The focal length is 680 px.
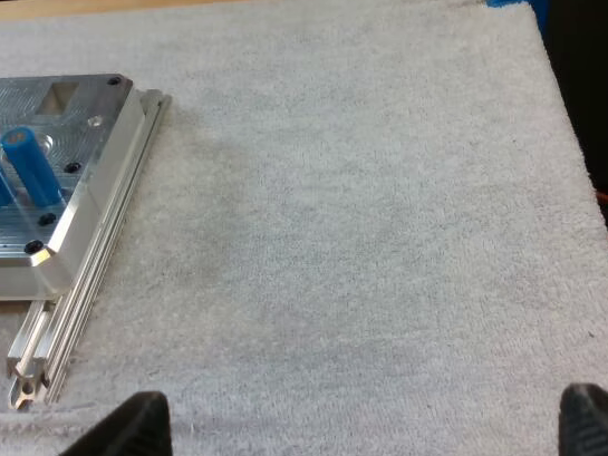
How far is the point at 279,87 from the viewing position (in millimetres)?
575

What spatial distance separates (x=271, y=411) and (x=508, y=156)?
10.09 inches

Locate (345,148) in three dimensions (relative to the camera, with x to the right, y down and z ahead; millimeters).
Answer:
(31, -60, 512)

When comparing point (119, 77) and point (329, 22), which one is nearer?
point (119, 77)

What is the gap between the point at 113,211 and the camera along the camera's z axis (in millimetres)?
465

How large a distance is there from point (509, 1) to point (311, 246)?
34.5 centimetres

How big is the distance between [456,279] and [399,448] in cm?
11.8

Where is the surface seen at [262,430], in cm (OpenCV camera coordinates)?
(-2.2, 10.8, 36.1)

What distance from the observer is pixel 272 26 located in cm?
64.5

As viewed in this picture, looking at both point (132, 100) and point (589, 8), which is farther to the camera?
point (589, 8)

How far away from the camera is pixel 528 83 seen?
549 mm

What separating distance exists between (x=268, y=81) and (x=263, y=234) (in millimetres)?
178

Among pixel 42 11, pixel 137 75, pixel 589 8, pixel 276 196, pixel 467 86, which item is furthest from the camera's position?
pixel 589 8

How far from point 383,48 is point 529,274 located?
0.896 ft

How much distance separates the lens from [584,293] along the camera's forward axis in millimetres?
402

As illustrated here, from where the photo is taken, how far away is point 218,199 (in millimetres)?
487

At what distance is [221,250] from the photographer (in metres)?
0.453

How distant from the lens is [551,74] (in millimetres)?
556

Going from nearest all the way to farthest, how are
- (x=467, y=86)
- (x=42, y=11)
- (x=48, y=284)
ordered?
(x=48, y=284) → (x=467, y=86) → (x=42, y=11)

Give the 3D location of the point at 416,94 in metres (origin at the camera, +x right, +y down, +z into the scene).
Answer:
(0.092, -0.109, 0.552)

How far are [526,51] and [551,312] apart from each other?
0.277 metres

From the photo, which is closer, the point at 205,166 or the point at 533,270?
the point at 533,270

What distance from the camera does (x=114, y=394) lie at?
0.386 m
